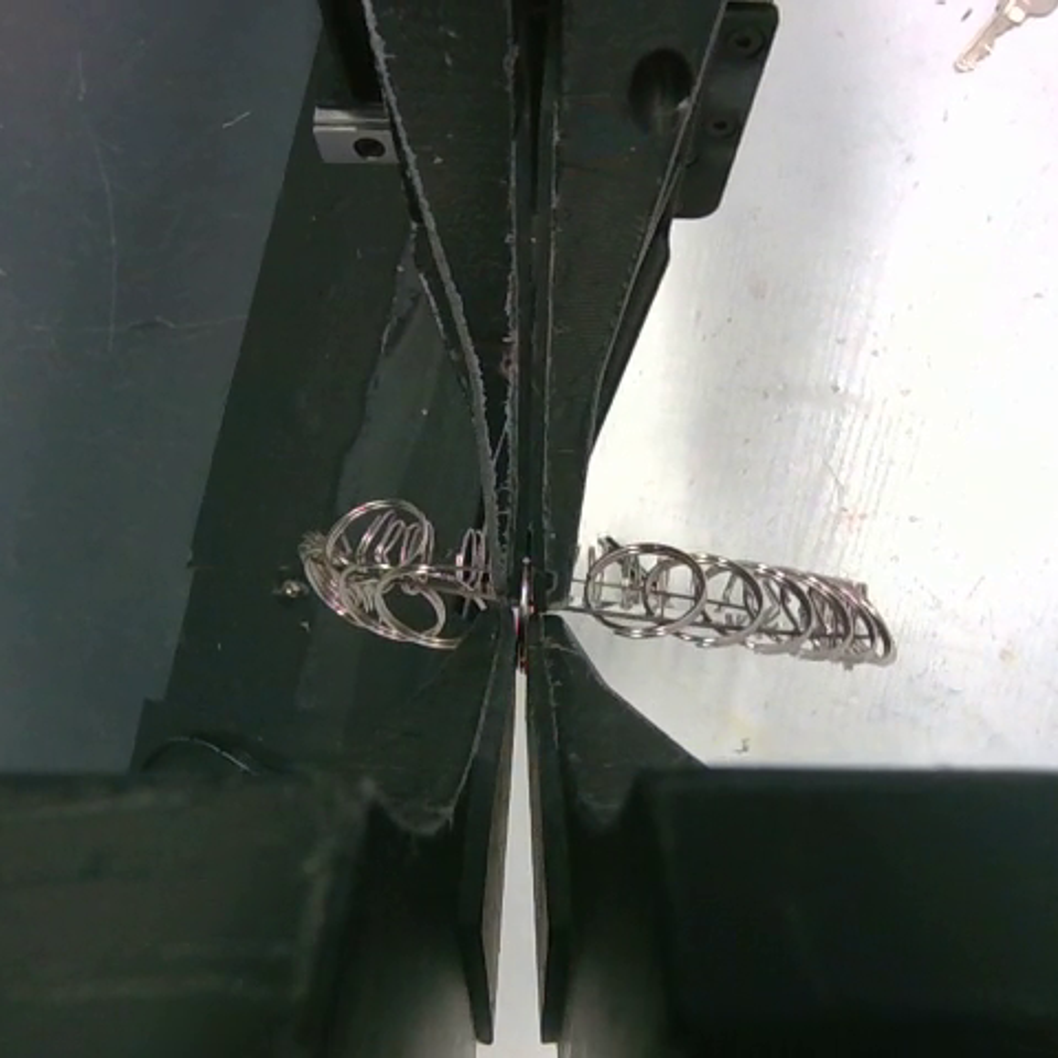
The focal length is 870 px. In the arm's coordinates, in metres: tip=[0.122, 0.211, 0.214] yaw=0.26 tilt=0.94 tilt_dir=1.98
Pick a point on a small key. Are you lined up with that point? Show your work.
Small key: at (970, 60)
Spot straight below the gripper: (637, 601)
Gap right in the image ≈ 0.136 m
Gap up in the image ≈ 0.218 m
Image right, in the arm's axes = (cos(yaw), sin(yaw)) = (cos(0.26), sin(0.26)) = (0.966, 0.257)
Image up, in the arm's axes = (-sin(yaw), cos(yaw)) = (-0.257, 0.966)
Move = gap right * image right + gap up * image up = 0.136 * (0.966, 0.257) + 0.218 * (-0.257, 0.966) = (0.075, 0.246) m
New position = tip + move = (0.122, 0.211) + (0.075, 0.246) = (0.197, 0.457) m
Length of the move = sqrt(0.075^2 + 0.246^2) = 0.257 m
Lined up (within 0.02 m)? 0.257 >= 0.02, so no
